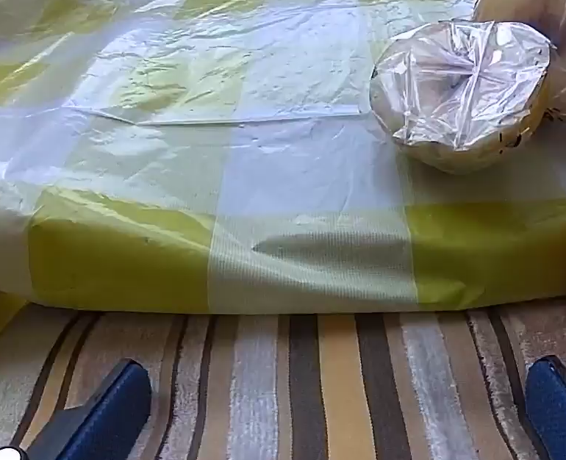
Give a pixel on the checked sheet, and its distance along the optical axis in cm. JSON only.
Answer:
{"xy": [205, 76], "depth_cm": 19.8}

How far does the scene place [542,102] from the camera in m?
0.115

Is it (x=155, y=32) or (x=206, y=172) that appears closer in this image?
(x=206, y=172)

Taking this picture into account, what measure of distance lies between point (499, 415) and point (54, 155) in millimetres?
160

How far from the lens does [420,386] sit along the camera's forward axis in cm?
10.4

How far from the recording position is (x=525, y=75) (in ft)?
0.377

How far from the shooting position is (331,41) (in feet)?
0.691

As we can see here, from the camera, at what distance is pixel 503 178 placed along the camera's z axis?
0.136 metres

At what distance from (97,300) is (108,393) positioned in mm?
38

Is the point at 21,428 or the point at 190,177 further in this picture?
the point at 190,177

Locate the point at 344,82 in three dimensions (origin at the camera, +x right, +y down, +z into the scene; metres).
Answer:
(0.025, -0.062, 0.183)

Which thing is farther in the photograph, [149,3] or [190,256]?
[149,3]

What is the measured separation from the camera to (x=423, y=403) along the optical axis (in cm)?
10.0

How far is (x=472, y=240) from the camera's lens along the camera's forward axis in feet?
0.400

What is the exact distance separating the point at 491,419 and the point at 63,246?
0.407 ft

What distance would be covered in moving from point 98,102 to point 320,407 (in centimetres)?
14.9

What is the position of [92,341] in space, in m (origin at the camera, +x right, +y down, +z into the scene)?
(-0.059, 0.033, 0.127)

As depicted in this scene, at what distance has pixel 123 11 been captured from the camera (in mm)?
282
